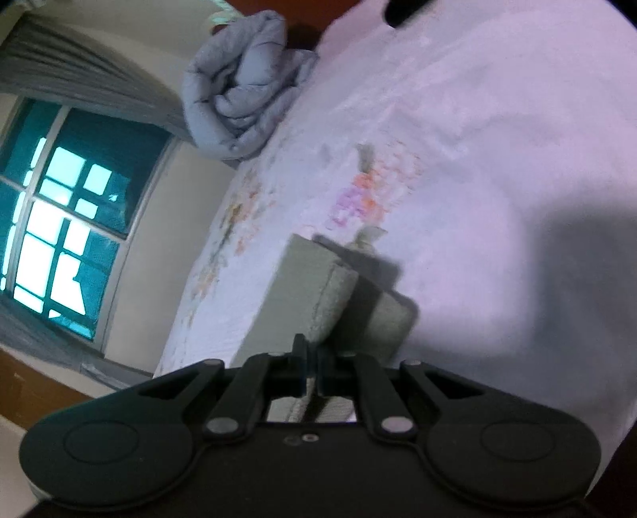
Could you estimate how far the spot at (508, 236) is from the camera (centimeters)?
12.4 centimeters, roughly.
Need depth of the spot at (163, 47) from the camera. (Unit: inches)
The spot at (163, 47) sits about 50.5 inches away.
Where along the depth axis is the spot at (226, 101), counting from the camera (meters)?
Approximately 0.819 meters.
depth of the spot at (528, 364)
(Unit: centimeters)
Roughly 9.6 centimeters from the viewpoint.
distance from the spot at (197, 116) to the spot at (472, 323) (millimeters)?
~975 millimeters
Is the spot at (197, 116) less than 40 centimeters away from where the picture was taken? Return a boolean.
false
